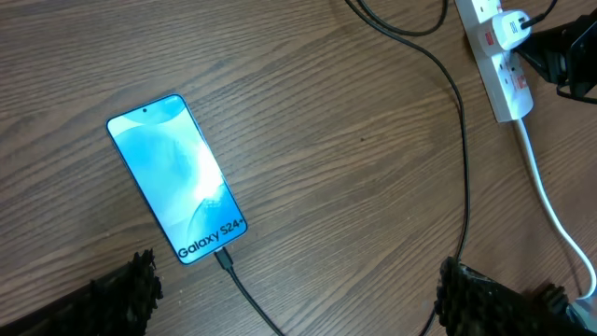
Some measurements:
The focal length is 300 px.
The lateral shift required before the jaws line up with the phone seen at <154, 132> is 13.8 cm to the left.
In the pointing direction, the distance still to close between the jaws and the phone seen at <154, 132> is 20.3 cm.
